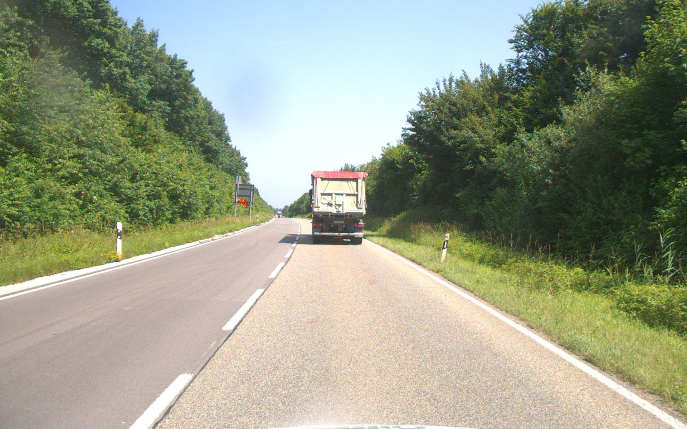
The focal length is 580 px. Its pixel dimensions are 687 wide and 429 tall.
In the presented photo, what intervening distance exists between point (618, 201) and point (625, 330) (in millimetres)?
9405

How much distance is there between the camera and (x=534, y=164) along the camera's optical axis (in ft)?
70.9

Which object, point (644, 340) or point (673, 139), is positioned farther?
point (673, 139)

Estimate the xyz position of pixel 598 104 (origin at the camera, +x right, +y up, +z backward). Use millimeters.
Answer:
(7318, 2983, -16995)

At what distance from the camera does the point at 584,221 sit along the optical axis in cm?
1708

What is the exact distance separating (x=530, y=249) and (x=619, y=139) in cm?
554

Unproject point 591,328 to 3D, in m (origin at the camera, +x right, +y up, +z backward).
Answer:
(3.09, -1.43, -7.37)

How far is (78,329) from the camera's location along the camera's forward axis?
7360 millimetres

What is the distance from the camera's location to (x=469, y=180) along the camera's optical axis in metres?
31.6

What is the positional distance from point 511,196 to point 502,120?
486 cm

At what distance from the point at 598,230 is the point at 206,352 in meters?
13.9

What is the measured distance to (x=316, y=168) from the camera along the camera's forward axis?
27084mm

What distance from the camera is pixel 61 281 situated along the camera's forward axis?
11.9 meters

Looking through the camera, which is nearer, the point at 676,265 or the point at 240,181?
the point at 676,265

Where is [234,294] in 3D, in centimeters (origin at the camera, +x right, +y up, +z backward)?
(-213, -147, -1072)

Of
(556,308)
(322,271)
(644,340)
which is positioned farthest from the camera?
(322,271)

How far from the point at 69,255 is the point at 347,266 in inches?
317

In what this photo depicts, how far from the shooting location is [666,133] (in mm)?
15204

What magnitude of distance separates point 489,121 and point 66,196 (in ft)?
68.3

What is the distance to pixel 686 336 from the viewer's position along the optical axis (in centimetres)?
755

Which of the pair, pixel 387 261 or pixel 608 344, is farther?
pixel 387 261

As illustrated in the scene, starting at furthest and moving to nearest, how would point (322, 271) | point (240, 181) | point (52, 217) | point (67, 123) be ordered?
point (240, 181) → point (67, 123) → point (52, 217) → point (322, 271)

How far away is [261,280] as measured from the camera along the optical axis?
509 inches
